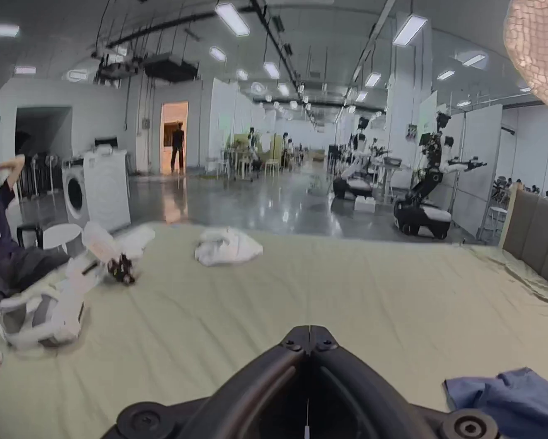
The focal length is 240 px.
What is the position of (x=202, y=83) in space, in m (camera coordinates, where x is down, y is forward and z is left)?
(-4.070, 6.244, 2.300)

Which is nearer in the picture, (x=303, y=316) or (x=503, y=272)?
(x=303, y=316)

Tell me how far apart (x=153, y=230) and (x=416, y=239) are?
2450 millimetres

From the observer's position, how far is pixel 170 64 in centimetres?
518.3

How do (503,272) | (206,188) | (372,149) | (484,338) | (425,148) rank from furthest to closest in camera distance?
(206,188) → (372,149) → (425,148) → (503,272) → (484,338)

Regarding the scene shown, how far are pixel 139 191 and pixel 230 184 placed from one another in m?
1.962

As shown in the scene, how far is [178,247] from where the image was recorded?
859mm

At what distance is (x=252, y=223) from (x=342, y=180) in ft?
6.892

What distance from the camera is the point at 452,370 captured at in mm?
303

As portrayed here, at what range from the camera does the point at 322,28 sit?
509.8cm

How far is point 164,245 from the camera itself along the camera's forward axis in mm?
874

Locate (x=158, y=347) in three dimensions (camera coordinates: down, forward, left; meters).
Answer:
(0.251, 0.399, 0.244)

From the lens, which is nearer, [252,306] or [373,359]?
[373,359]

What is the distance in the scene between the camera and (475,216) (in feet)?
7.183

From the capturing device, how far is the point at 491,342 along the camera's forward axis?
13.25 inches

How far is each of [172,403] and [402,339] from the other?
469mm

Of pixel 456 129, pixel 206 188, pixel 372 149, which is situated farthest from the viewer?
pixel 206 188

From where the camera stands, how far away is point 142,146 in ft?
20.986

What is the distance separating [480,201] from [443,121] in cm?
109.7

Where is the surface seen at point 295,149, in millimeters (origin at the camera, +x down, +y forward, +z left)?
(-2061, 6735, -597)

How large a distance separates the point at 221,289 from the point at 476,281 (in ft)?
2.769

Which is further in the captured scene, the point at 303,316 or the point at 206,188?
the point at 206,188

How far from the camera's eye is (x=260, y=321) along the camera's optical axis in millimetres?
493
